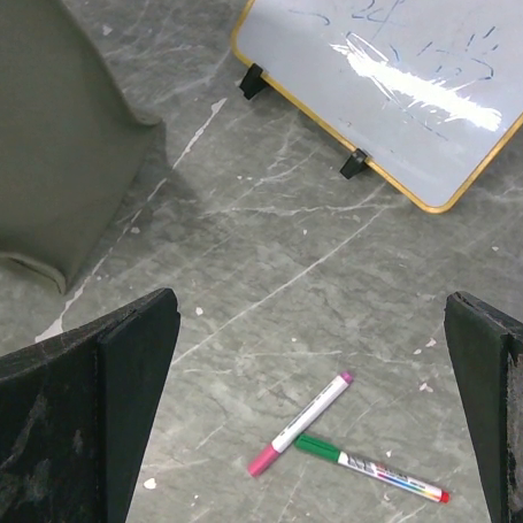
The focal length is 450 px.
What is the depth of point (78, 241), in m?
0.442
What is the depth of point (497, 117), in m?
0.399
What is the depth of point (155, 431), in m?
0.417
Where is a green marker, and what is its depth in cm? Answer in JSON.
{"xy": [305, 443], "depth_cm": 40.1}
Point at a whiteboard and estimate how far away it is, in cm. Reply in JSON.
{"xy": [423, 68], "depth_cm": 41.7}
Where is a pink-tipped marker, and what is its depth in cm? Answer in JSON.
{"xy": [321, 402], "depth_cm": 41.0}
